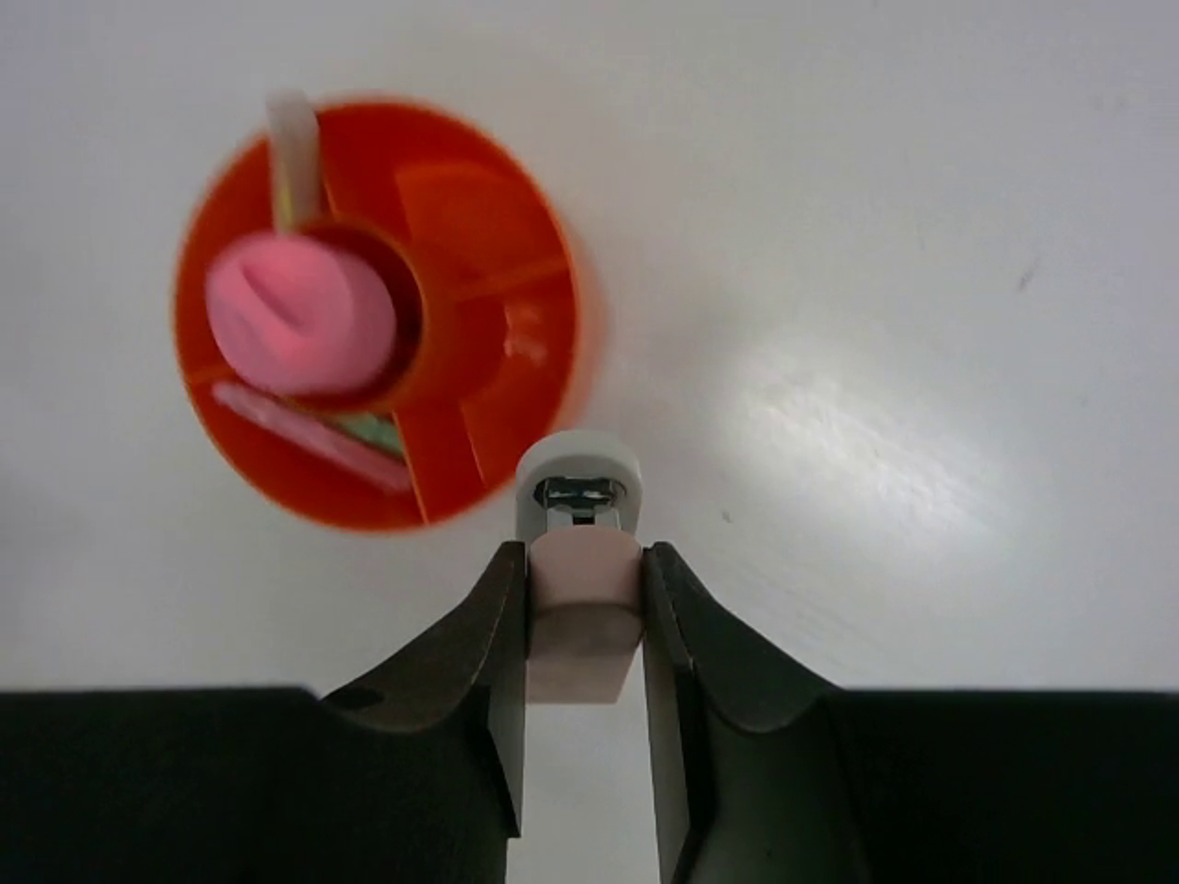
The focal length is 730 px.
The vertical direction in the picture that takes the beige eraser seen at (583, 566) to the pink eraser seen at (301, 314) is up.
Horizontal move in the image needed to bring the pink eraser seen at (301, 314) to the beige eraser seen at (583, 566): right.
